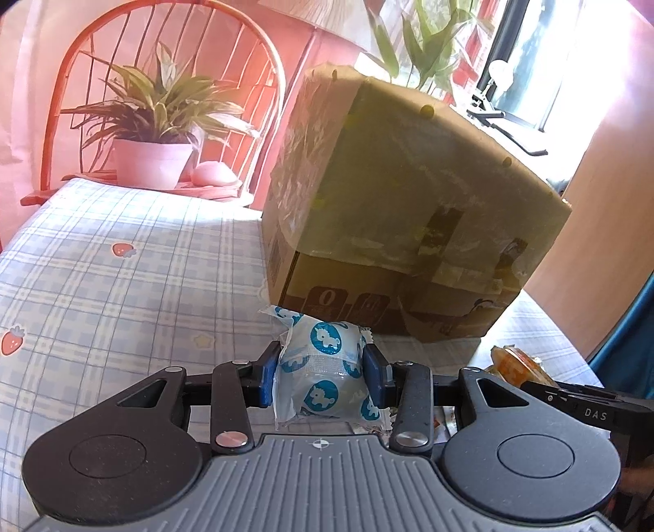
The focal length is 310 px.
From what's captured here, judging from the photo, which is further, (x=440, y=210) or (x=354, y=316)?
(x=354, y=316)

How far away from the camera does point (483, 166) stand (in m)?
0.205

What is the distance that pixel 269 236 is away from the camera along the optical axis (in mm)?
339

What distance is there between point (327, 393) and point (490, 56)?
2.293 meters

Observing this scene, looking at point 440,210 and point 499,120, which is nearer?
point 440,210

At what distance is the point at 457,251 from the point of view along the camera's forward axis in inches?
10.10

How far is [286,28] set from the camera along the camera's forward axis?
1.236 feet

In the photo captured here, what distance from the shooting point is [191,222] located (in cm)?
36.4

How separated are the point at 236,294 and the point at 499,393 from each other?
256 mm

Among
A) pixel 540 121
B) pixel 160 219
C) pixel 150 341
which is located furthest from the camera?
pixel 540 121

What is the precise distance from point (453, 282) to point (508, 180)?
11.1 centimetres

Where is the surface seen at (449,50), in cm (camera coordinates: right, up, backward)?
(30.2, 53.8, -52.5)

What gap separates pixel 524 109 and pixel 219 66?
5.913 ft

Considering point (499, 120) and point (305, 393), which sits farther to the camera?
point (499, 120)

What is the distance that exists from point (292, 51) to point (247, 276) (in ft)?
1.303

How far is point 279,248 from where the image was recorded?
0.280 m

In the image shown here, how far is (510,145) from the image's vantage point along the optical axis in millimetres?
1254

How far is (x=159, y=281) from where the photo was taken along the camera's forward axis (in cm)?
26.5

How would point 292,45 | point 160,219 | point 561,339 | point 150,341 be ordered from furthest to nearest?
point 561,339 → point 292,45 → point 160,219 → point 150,341

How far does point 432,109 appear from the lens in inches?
6.81

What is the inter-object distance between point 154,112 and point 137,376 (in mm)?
405

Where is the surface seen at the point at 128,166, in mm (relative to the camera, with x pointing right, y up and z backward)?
(-324, 187, -408)

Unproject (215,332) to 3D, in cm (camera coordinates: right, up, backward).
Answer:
(-9.1, -4.6, -24.6)
